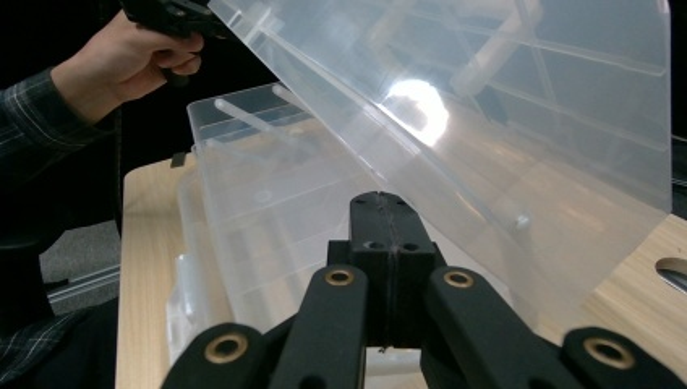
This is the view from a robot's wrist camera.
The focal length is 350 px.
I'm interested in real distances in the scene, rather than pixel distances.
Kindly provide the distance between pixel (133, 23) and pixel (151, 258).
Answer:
25.7 cm.
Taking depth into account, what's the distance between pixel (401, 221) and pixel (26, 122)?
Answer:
43.4 cm.
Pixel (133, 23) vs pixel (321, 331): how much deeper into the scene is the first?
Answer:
27.4 cm.
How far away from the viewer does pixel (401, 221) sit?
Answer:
9.7 cm.
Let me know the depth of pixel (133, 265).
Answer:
41.4 cm.
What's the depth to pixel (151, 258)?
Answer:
42.0 cm.
